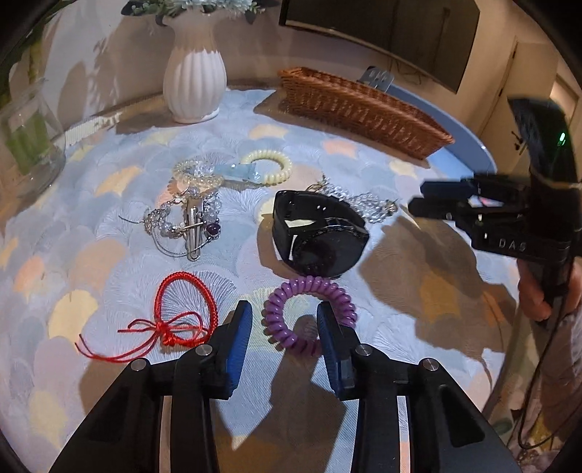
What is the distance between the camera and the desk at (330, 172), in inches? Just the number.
9.0
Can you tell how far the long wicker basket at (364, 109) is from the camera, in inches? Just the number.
10.0
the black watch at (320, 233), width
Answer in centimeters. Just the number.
6.3
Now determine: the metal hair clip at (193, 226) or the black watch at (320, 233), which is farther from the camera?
metal hair clip
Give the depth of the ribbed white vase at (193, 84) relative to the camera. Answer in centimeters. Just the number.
21.2
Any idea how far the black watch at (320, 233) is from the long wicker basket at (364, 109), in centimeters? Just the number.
24.0
